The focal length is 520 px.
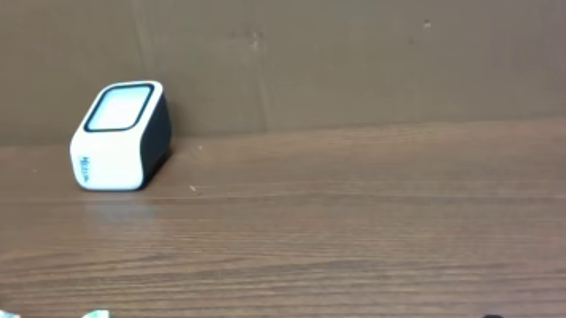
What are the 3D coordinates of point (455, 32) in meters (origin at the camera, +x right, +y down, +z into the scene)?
(0.182, -0.136, 0.574)

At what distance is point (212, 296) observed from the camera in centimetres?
39.1

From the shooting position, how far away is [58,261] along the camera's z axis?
0.456 m

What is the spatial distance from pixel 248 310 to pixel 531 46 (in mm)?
411

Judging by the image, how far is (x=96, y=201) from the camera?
1.816 feet

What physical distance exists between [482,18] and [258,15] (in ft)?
0.791

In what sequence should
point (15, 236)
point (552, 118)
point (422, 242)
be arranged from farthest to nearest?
point (552, 118) → point (15, 236) → point (422, 242)

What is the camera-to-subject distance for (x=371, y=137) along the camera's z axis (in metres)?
0.607

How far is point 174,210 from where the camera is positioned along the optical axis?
1.689 feet

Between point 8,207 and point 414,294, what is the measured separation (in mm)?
452

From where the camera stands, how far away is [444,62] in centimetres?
59.1

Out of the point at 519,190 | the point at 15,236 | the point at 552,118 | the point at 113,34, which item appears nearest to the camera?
the point at 519,190

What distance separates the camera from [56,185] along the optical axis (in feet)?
1.973

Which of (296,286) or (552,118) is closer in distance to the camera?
(296,286)

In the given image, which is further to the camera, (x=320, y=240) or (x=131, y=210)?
(x=131, y=210)

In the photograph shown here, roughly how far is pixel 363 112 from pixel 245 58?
157mm

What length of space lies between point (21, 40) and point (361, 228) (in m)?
0.541

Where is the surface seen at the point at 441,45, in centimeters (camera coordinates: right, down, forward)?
(17.0, -12.4, 58.3)

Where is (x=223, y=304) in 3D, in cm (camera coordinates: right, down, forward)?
(-4.5, 10.8, 38.2)

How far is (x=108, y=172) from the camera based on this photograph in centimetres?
55.8

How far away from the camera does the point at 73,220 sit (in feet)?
1.703

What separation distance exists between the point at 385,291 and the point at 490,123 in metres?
0.304

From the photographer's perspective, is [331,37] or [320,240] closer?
[320,240]
